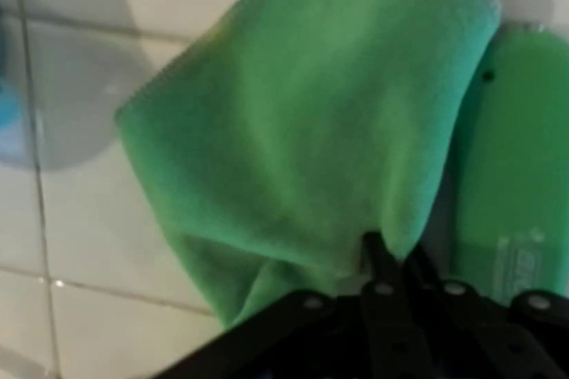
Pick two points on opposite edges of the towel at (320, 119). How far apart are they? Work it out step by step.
Actual size ≈ 12.4 cm
Edges: (152, 207), (496, 29)
Apparent size = √((496 − 152)² + (207 − 29)²) = 387 px
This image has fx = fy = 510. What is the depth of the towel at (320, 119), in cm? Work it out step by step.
Distance from the camera = focal length × actual size / apparent size = 510 × 12.4 / 387 = 16.3 cm
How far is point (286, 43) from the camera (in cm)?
16.0
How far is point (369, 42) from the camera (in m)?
0.152
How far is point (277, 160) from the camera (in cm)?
16.9
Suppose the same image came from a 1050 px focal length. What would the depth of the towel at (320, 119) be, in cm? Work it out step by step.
Distance from the camera = focal length × actual size / apparent size = 1050 × 12.4 / 387 = 33.6 cm
